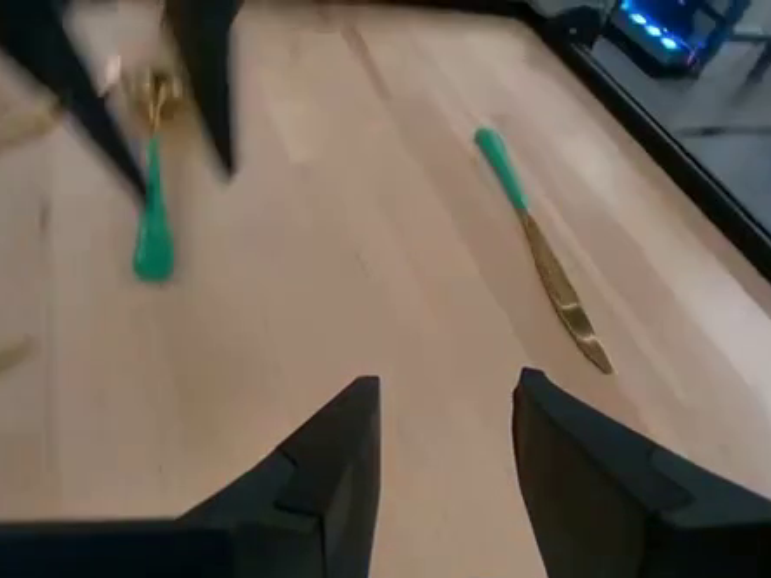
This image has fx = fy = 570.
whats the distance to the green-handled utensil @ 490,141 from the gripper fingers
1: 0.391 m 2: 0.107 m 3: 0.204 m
1
